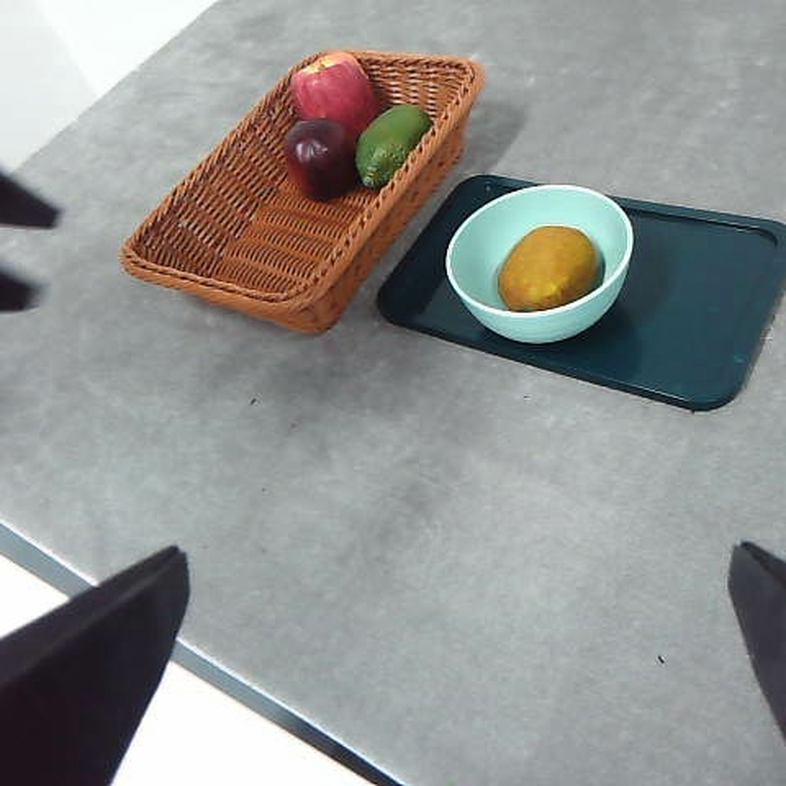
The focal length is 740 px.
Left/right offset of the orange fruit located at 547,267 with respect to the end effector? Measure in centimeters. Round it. Right by 6 centimeters.
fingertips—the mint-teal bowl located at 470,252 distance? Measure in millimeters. About 403 millimeters.
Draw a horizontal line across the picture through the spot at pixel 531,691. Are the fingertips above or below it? Above.
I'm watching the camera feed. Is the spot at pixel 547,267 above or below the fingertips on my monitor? Above.
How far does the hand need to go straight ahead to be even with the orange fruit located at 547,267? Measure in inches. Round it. About 15 inches.
